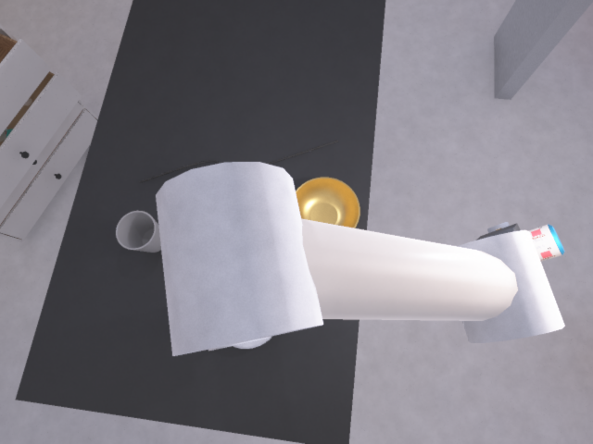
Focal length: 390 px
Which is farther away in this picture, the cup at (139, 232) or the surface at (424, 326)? the surface at (424, 326)
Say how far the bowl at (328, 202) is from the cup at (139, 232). 41.8 cm
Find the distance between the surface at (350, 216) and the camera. 82.9 cm
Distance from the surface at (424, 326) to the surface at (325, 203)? 105.9 cm
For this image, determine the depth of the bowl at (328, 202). 85.8 cm
